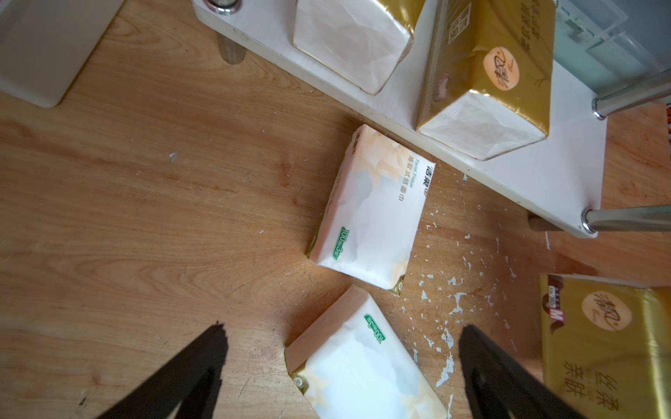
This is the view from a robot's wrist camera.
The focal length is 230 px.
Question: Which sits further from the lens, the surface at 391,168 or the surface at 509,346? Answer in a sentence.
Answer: The surface at 509,346 is farther.

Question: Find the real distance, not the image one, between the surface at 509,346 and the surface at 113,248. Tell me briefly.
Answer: Approximately 45.6 centimeters.

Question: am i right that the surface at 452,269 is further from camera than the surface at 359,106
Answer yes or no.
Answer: yes

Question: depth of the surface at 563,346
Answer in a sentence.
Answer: It's about 22.5 centimeters away.

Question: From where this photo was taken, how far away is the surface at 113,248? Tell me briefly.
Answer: Maybe 19.9 centimeters.

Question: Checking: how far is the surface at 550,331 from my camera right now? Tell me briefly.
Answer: Estimated at 23.6 centimeters.

